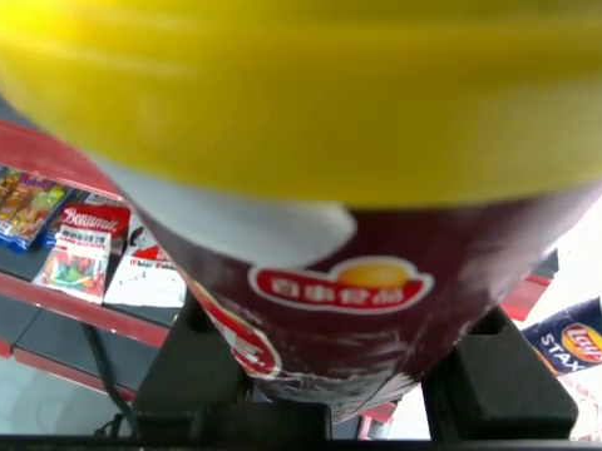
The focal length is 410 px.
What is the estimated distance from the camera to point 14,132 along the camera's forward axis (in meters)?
0.33

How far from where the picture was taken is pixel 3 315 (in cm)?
105.1

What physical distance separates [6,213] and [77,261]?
173mm

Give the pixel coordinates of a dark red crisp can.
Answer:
(380, 307)

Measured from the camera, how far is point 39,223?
0.73 metres

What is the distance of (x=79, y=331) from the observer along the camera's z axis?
1049mm

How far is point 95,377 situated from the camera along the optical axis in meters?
1.00

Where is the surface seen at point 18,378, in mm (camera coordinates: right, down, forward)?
(-714, 389, 1026)

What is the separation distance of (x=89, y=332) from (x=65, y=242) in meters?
0.43

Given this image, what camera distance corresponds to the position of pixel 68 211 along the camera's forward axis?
0.73m

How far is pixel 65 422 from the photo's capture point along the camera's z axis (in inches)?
38.96

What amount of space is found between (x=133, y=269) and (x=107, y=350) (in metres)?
0.46

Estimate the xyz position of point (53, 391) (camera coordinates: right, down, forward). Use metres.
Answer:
(-0.620, 0.417, 1.019)

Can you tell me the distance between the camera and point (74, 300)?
0.69 metres
